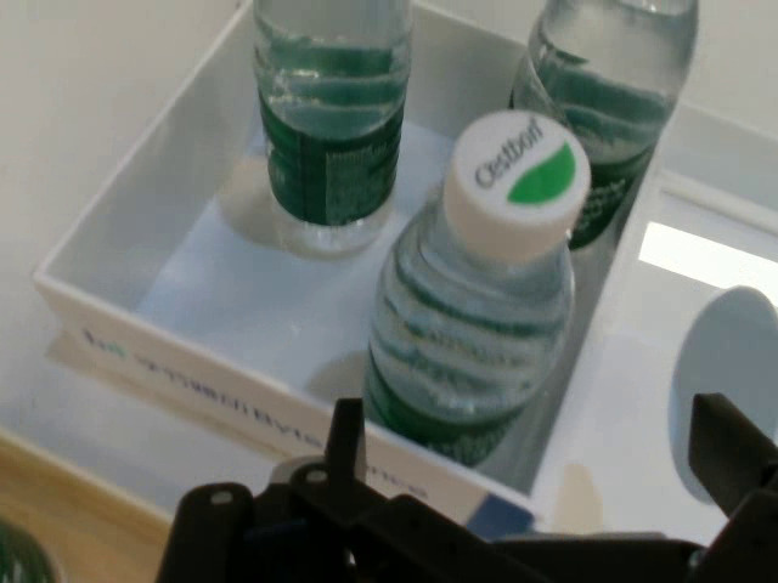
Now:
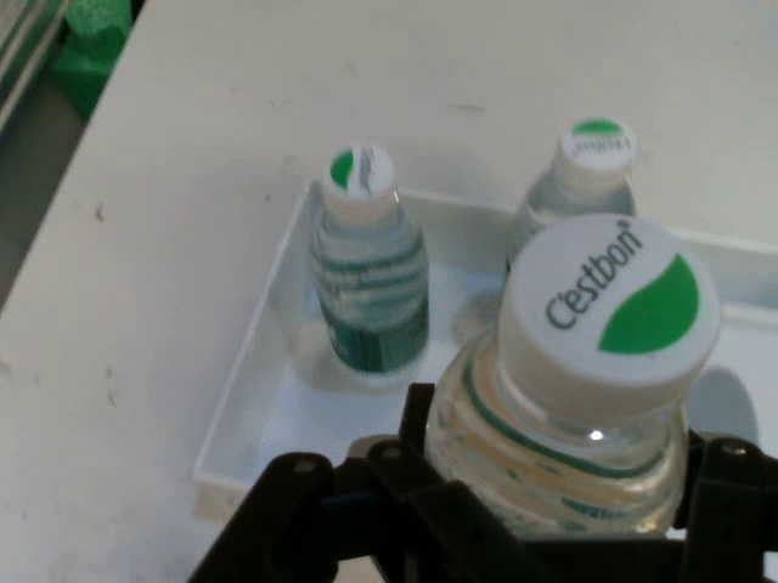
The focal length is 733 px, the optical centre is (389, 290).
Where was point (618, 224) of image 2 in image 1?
moved
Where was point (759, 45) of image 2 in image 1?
out of view
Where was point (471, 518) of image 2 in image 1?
on the gripper
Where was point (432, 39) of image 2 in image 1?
out of view
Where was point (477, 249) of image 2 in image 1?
[474, 108]
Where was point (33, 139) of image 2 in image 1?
out of view
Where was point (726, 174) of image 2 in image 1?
out of view
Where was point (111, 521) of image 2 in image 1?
out of view
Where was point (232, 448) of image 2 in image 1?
[111, 269]
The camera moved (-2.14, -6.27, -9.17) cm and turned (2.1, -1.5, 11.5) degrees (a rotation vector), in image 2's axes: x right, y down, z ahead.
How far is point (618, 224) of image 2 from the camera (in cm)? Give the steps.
Match in image 1: it moved, so can't triangulate
Depth ≈ 12.7 cm
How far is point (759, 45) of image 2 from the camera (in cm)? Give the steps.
Match in image 1: out of view, so can't triangulate
Depth ≈ 59.7 cm
